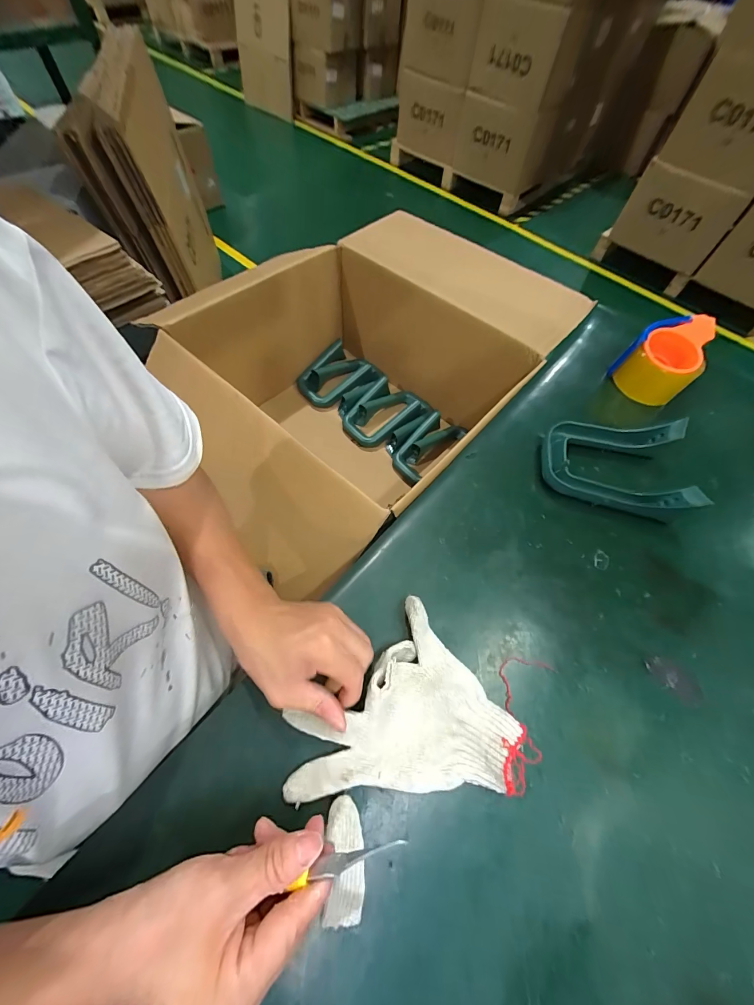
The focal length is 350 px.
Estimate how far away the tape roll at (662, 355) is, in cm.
53.3
